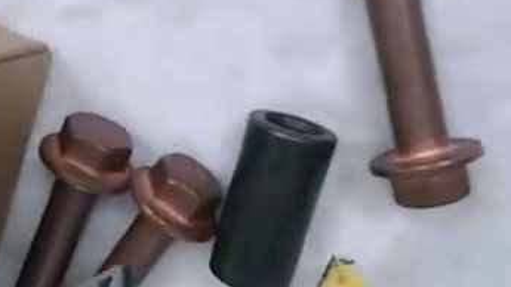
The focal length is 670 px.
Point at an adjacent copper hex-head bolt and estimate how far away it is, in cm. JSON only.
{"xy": [178, 193], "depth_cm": 14.9}
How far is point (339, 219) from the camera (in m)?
0.154
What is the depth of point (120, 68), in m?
0.157
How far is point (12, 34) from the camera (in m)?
0.157
